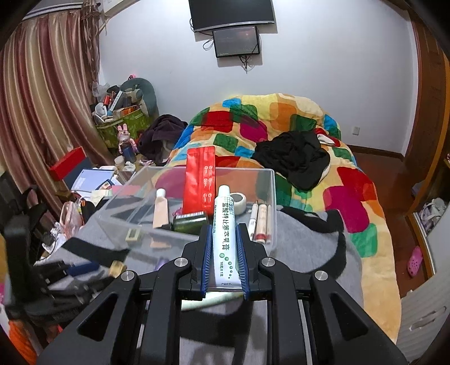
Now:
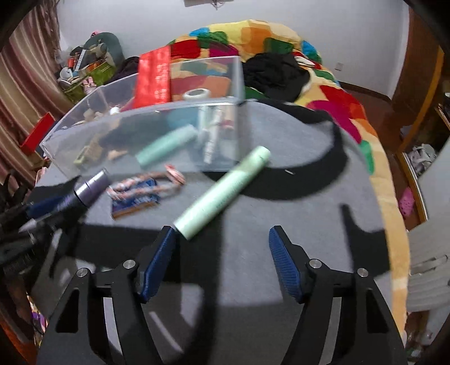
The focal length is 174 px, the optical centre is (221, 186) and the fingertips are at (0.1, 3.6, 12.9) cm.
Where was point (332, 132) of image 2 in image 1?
[337, 241]
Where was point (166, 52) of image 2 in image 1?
[211, 153]
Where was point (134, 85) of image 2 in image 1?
[181, 176]
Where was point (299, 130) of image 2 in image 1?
[312, 241]
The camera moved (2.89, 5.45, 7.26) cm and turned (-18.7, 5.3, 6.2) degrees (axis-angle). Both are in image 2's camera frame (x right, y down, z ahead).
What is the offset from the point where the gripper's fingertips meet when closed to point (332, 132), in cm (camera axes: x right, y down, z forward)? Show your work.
In image 1: (337, 241)
Lens distortion: too large to triangulate
Depth ≈ 17.1 cm
Right of the camera ≈ 13.3 cm
Down from the camera ≈ -6.5 cm
Offset = (right, down, depth) - fingertips = (13.3, -6.5, 17.1) - (0.1, 3.6, 12.9) = (13.2, -10.1, 4.2) cm
Between the fingers? no
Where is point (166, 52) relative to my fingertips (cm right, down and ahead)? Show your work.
In image 1: (211, 153)
Lens distortion: too large to triangulate
Depth ≈ 19.6 cm
Right of the camera ≈ -8.2 cm
Down from the camera ≈ -20.3 cm
Offset = (right, down, depth) - fingertips = (-8.2, -20.3, 19.6) - (0.1, 3.6, 12.9) = (-8.3, -23.9, 6.7) cm
Between the fingers? no
